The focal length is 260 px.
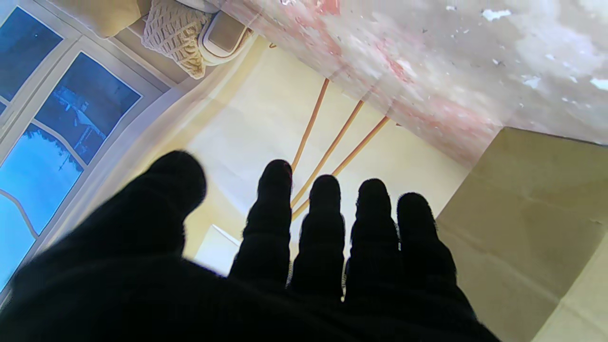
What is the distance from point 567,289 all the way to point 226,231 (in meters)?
0.594

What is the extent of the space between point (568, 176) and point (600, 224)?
0.122 ft

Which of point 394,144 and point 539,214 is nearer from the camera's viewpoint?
point 539,214

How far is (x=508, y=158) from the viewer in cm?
22.6

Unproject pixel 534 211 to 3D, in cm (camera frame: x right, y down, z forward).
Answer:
(16.7, 3.3, 18.8)

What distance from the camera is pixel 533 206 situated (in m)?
0.190

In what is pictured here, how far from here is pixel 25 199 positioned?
608mm

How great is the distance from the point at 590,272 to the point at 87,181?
0.791m

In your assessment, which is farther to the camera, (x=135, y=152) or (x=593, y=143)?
(x=135, y=152)

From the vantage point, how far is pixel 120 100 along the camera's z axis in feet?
2.020

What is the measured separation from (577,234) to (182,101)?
0.733 m

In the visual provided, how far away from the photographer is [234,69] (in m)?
0.679

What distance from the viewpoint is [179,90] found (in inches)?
26.07

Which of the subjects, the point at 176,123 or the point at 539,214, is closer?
the point at 539,214

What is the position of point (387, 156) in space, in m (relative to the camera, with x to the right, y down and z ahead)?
(0.171, -0.023, 0.547)

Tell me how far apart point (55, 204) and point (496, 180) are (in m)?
0.853

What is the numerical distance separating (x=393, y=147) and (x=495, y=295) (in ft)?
1.268

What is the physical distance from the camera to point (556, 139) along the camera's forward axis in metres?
0.194

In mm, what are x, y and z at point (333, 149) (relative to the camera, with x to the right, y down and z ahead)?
(61, -41, 592)

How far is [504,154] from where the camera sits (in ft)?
0.758

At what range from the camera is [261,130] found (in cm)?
64.5
